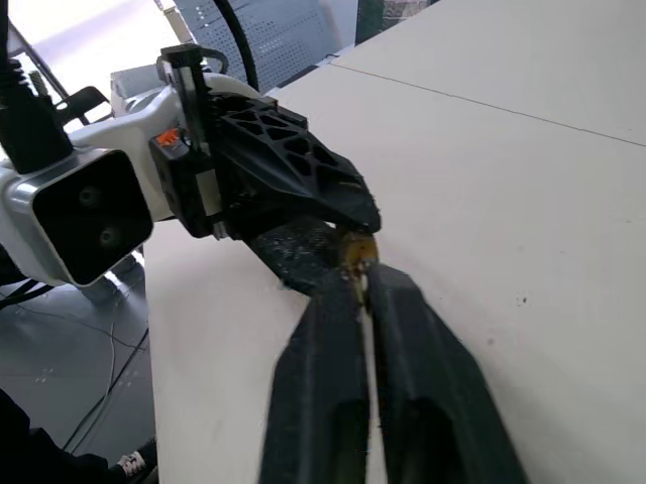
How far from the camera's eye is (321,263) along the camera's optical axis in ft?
0.452

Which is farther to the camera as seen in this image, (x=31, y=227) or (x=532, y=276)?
(x=532, y=276)

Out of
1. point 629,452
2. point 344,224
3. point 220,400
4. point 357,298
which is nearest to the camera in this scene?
point 357,298

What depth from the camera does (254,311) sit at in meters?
0.292

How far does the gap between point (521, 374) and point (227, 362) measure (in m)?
0.177

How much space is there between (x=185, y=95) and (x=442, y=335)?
11.3cm

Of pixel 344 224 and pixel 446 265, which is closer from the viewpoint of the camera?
pixel 344 224

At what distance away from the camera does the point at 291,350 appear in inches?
2.69

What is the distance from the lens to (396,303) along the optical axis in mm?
74

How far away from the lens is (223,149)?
13.7cm

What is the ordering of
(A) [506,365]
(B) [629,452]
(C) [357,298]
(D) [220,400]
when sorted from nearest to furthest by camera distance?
(C) [357,298] < (B) [629,452] < (A) [506,365] < (D) [220,400]

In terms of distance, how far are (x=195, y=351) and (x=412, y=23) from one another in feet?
2.073

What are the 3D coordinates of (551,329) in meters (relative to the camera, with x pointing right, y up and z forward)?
(0.118, -0.044, 0.200)

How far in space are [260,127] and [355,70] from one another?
525 millimetres

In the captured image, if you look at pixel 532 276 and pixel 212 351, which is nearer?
pixel 532 276

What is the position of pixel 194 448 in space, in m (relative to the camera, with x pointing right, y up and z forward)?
(-0.072, -0.120, 0.229)

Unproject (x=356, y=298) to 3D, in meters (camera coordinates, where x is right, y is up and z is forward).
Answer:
(0.008, -0.011, 0.078)

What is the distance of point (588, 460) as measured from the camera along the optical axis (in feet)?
0.510

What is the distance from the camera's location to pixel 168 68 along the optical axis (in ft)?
0.443

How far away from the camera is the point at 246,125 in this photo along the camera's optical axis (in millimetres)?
136

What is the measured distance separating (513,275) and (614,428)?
0.294 feet

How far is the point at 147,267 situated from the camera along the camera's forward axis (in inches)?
15.61

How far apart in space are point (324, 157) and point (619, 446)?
0.161 m
